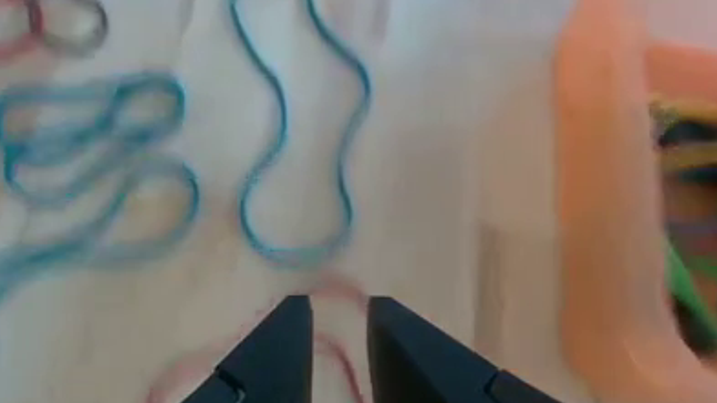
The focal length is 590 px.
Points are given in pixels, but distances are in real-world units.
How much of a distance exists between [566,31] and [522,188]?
0.080 m

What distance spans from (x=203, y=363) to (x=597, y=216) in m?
0.143

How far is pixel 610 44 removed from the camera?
8.62 inches

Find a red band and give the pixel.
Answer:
[354,389]

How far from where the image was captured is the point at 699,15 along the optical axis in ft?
0.999

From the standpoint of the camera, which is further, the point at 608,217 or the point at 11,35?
the point at 11,35

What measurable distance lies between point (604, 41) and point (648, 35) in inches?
3.23

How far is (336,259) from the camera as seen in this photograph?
21.8cm

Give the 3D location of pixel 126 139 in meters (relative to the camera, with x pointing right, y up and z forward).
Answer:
(-0.090, 0.024, 0.225)

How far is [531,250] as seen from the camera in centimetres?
23.4

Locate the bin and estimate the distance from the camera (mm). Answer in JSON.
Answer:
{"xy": [592, 268], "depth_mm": 209}

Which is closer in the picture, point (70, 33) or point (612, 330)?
point (612, 330)

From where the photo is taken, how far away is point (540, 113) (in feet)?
0.866

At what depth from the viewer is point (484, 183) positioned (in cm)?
24.4

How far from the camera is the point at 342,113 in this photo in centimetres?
24.7

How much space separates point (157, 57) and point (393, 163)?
0.107 meters

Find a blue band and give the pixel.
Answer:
(300,121)

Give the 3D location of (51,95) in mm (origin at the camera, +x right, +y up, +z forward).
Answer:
(-123, 43, 228)

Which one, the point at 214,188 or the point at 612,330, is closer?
the point at 612,330

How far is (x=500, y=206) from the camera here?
240mm
